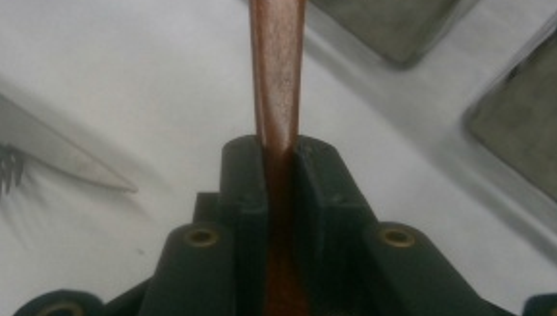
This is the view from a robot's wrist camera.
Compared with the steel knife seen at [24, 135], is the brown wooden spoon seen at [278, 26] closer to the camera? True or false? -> true
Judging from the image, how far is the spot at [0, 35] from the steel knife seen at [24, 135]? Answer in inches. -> Looks like 2.9 in.
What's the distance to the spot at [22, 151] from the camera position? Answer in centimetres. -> I'd say 18.5 cm.
